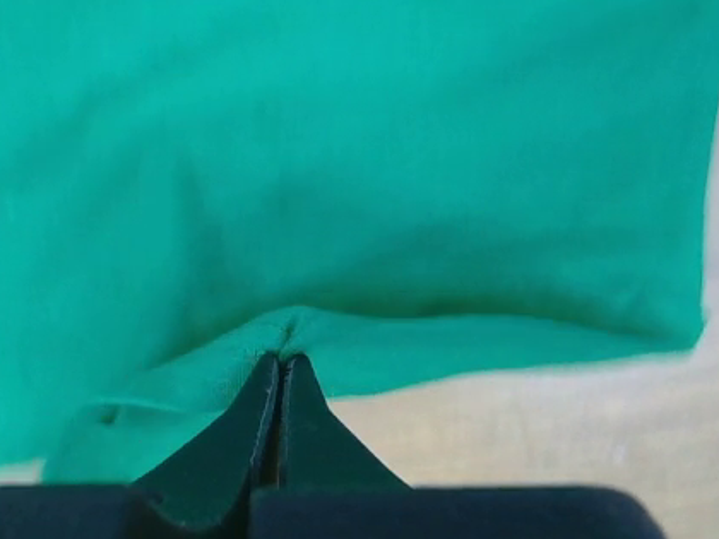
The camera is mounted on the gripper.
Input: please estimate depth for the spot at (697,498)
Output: 10.7 in
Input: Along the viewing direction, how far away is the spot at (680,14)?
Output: 8.6 in
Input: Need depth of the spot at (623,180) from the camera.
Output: 9.1 in
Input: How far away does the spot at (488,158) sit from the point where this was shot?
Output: 9.0 in
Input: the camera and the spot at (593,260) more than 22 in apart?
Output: No
